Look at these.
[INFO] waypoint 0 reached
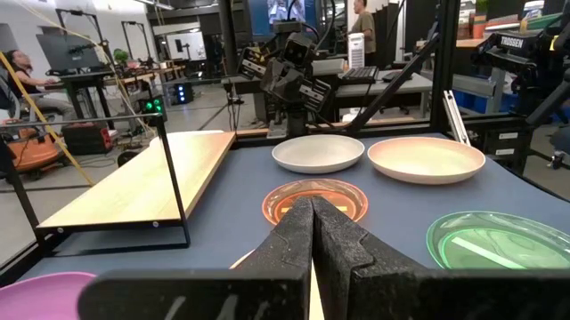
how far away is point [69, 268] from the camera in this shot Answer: 14.4 inches
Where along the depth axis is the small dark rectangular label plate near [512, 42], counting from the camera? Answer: 27.9 inches
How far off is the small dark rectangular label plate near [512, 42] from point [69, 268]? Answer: 39.7 inches
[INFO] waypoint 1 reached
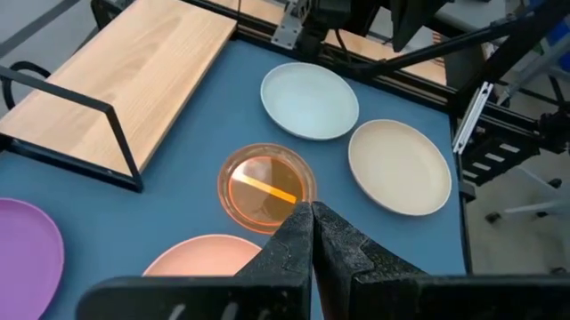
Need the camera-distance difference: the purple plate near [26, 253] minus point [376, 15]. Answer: -19.6 inches
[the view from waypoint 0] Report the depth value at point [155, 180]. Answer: 19.5 inches
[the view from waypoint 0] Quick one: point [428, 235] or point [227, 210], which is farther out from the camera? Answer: point [227, 210]
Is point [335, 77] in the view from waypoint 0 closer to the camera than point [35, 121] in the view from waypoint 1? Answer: no
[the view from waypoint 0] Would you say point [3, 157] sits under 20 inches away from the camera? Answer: yes
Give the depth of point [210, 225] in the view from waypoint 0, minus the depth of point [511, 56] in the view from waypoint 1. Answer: -4.3 inches
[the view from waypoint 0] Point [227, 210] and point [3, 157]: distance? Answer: 11.4 inches
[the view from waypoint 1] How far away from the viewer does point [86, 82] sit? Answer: 17.4 inches
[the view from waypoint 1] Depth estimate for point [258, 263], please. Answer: 2.4 inches
